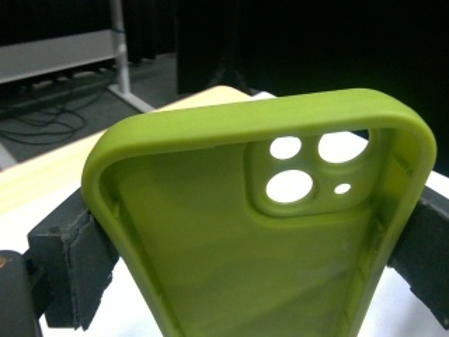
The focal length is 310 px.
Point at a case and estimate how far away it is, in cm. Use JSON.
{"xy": [220, 232], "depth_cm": 8.5}
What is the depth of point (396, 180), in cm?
7.5
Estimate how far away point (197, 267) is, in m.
0.093
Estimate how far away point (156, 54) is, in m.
2.280
